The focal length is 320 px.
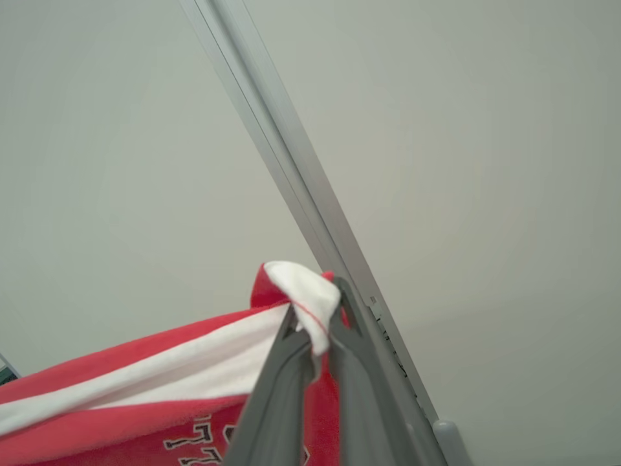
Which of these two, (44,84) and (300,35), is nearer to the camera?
(300,35)

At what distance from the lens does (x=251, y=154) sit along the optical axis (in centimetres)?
41.6

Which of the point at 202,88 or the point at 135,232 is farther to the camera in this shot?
the point at 135,232

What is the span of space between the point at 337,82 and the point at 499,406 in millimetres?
504

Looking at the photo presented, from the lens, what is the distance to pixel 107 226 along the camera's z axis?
532 mm

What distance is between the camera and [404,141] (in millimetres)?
357

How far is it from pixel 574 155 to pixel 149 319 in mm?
667

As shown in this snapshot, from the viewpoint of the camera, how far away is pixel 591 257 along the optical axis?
351mm

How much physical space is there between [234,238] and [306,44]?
0.875ft

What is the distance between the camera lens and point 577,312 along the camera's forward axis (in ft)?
1.246

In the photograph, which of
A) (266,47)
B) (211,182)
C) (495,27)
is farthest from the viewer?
(211,182)

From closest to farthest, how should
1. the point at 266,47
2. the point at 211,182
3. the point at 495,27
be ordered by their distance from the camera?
the point at 495,27 < the point at 266,47 < the point at 211,182

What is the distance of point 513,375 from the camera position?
44.0cm

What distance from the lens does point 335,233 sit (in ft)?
1.401

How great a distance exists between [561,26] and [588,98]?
0.236 feet

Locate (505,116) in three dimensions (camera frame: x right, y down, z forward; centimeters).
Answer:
(19.8, -11.8, 32.1)

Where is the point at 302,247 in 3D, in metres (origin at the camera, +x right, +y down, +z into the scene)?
(-0.011, 0.020, 0.449)

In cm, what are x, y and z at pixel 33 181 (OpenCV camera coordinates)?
(-47.0, -8.7, 54.2)

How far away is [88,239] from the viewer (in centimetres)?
55.6

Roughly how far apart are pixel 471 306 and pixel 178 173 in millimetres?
434

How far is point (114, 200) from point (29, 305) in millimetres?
394

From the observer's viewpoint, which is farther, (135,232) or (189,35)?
(135,232)

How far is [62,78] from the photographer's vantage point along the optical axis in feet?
1.475
